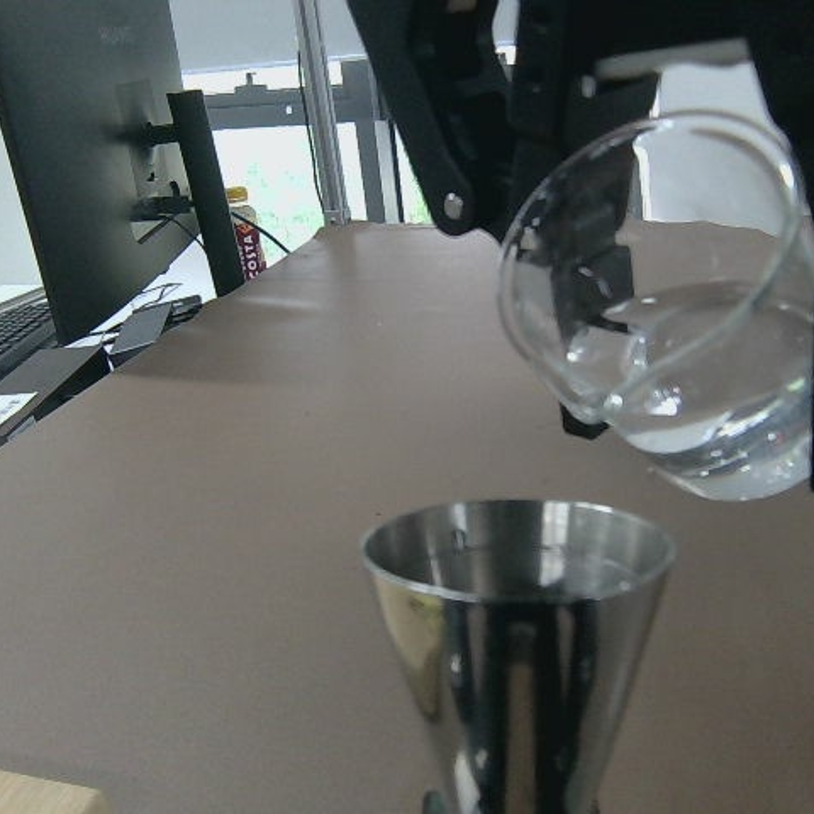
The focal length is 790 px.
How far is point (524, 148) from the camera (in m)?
0.145
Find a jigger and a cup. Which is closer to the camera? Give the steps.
Jigger: pixel (516, 602), depth: about 9.8 cm
Cup: pixel (663, 275), depth: about 13.1 cm
Depths: 9.8 < 13.1
Closer to the camera: jigger
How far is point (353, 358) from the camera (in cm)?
75.0
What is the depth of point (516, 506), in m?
0.135
